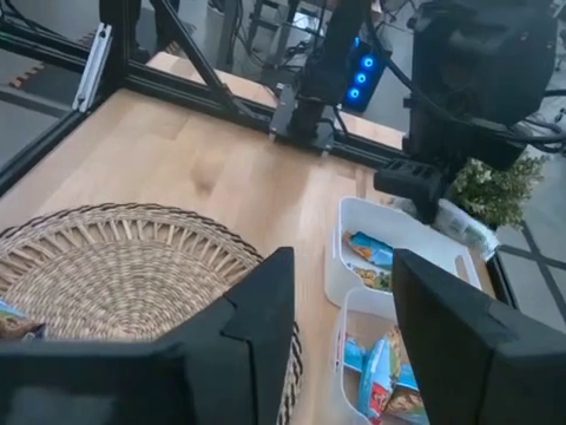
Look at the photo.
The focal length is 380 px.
Prompt: How far off is the spot at column 543, row 335 from whoever took this picture in centimetres? Format: JSON
Response: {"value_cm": 5.9}

Prompt: depth of the spot at column 453, row 346
Measure in centimetres. Format: JSON
Response: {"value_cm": 7.0}

Prompt: Work out whether the spot at column 114, row 181 or the spot at column 166, row 74 is the more distant one. Format: JSON
Response: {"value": "spot at column 166, row 74"}

Prompt: Please identify which of the spot at column 326, row 148 and the spot at column 347, row 59 is nearest the camera. Format: JSON
Response: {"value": "spot at column 347, row 59"}

Prompt: Need depth of the spot at column 386, row 286 from the camera. Measure in centimetres. Format: JSON
Response: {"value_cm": 51.5}

